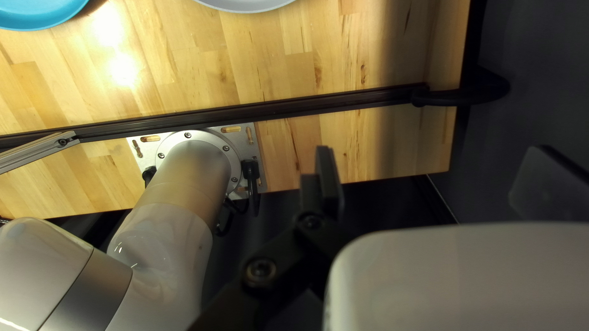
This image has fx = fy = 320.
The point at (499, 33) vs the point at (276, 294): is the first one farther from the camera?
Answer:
Yes
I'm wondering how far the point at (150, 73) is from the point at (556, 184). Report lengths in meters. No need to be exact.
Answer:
Around 0.43 m
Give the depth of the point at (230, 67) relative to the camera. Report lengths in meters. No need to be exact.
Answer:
Around 0.42 m
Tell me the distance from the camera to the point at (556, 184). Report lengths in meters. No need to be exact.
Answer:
Around 0.12 m
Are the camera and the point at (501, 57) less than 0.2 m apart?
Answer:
No
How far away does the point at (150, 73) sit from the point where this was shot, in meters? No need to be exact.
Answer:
Around 0.43 m
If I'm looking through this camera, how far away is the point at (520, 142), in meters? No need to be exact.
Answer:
Around 0.46 m
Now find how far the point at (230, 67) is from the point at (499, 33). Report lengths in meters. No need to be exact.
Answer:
Around 0.38 m
